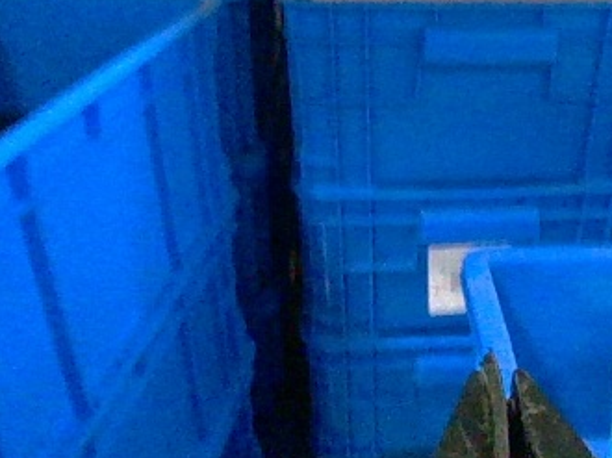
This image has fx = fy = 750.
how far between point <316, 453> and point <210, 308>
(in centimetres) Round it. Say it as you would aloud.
twenty-seven centimetres

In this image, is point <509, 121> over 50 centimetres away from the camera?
yes

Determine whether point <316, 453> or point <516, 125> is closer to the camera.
point <516, 125>

